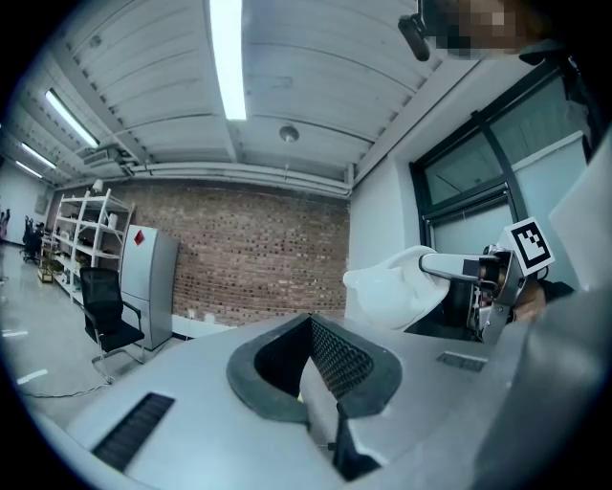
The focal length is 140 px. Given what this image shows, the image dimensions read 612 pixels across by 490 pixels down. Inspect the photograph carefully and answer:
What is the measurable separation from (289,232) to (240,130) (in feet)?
4.871

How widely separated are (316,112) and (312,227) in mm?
1466

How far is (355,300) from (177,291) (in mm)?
2502

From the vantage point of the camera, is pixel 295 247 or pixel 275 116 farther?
pixel 295 247

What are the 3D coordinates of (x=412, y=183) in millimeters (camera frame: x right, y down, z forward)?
(1162, -666, 1313)

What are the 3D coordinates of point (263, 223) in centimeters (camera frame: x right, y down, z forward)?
(-62.0, -28.8, 199.4)

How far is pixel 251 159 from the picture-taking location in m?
1.935

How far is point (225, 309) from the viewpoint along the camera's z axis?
1690 millimetres

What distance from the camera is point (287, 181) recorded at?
1.883 meters

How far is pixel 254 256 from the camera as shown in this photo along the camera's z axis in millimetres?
1900

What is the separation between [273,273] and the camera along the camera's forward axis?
1916 millimetres

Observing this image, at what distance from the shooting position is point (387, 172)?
4.703ft

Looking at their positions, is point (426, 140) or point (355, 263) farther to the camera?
point (355, 263)

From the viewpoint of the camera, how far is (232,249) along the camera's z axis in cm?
184.7

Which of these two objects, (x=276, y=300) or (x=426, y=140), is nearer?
(x=426, y=140)

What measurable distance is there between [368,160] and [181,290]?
308.0cm

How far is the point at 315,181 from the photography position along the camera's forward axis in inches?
74.36
